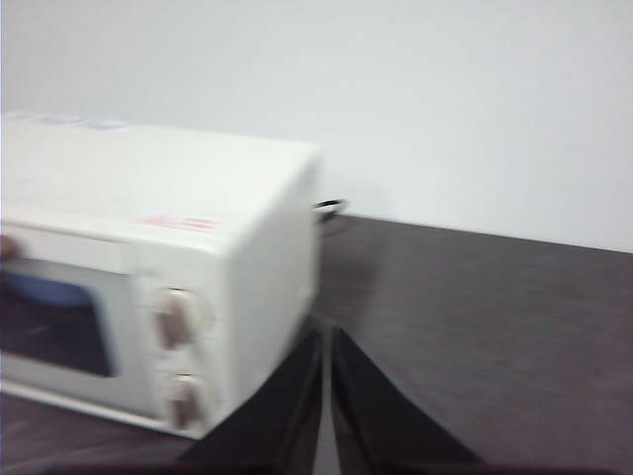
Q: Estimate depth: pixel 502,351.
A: 47.7 centimeters
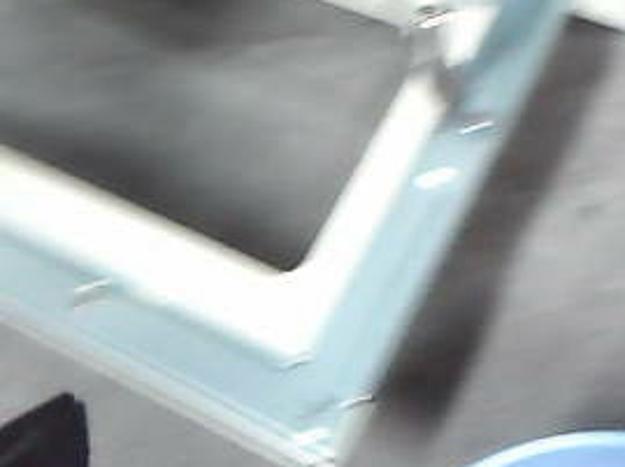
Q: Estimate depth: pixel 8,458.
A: 11.1 centimeters
